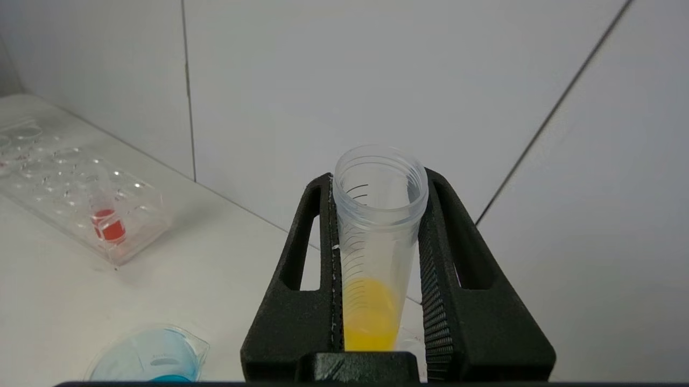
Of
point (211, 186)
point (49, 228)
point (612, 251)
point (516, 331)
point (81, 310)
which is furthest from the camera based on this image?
point (211, 186)

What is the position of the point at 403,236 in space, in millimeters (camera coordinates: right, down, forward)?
(18, 12, 111)

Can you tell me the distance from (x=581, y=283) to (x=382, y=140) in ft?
0.841

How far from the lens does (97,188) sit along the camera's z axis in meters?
0.376

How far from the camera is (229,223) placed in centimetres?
51.4

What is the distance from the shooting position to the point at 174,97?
0.472 metres

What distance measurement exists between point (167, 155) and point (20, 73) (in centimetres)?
32.7

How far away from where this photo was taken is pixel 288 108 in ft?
1.325

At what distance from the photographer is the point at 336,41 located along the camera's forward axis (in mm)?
335

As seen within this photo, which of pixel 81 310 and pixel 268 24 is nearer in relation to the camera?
pixel 268 24

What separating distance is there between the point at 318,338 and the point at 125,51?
0.534 metres

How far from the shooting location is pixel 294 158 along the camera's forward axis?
44.2 cm

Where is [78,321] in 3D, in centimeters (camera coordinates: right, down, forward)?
(-28.5, 13.1, 36.9)

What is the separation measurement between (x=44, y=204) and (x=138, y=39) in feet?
0.823

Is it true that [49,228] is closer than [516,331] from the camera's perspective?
No

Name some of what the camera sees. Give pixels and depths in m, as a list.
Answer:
- tube (374, 253): 0.114 m

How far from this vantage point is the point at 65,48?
0.507m

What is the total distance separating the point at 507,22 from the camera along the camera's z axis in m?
0.269
